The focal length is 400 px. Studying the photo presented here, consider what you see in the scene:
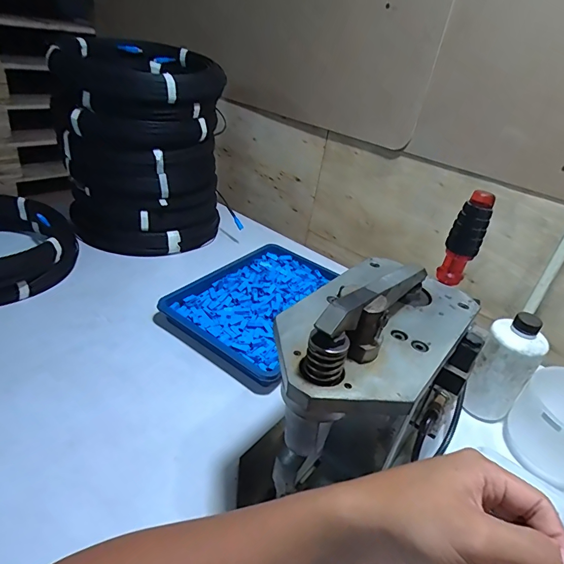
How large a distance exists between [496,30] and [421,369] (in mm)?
659

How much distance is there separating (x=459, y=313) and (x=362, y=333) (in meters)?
0.151

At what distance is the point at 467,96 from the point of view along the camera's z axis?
739 millimetres

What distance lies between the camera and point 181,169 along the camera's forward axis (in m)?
0.762

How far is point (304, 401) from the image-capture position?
0.292 m

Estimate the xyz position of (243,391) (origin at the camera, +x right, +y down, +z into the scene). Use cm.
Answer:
(-5.4, 15.2, 55.7)

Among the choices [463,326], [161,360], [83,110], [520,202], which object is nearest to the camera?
[463,326]

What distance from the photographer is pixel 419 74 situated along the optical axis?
2.492 feet

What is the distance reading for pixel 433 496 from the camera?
0.232 meters

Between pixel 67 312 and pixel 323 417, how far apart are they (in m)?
0.521

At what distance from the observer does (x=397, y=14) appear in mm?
753

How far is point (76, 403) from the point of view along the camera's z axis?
50.8cm

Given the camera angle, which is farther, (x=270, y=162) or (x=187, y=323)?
(x=270, y=162)

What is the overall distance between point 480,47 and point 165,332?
728mm

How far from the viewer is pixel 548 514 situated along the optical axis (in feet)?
0.801

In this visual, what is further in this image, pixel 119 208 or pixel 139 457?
pixel 119 208

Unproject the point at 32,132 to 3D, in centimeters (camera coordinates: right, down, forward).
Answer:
(-78.7, -47.3, 126.8)

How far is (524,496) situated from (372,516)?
0.097 meters

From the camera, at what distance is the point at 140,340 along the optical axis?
62.8 centimetres

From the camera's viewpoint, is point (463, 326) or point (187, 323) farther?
point (187, 323)

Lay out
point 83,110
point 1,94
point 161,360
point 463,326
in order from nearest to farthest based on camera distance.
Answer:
point 463,326 < point 161,360 < point 83,110 < point 1,94

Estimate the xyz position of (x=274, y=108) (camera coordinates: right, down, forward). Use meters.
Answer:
(-0.020, -0.439, 1.014)

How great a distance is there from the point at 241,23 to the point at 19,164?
0.899 meters
